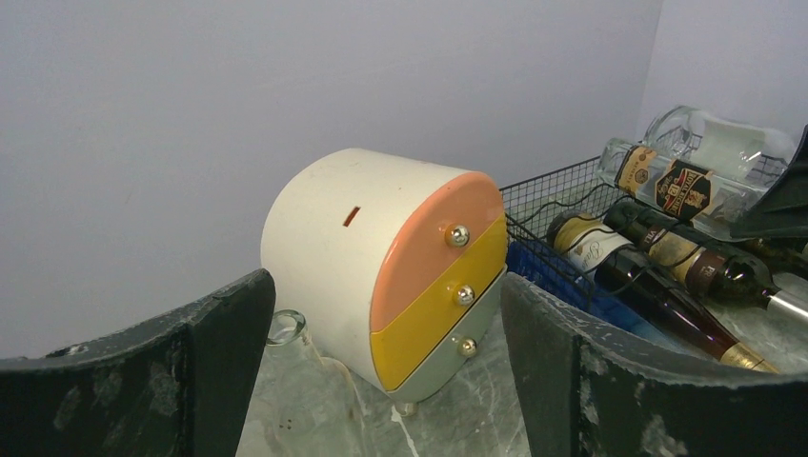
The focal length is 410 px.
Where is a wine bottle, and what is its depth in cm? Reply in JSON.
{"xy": [595, 248], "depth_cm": 54.7}
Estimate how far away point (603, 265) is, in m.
0.54
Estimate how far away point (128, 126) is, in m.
0.48
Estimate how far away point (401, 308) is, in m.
0.35
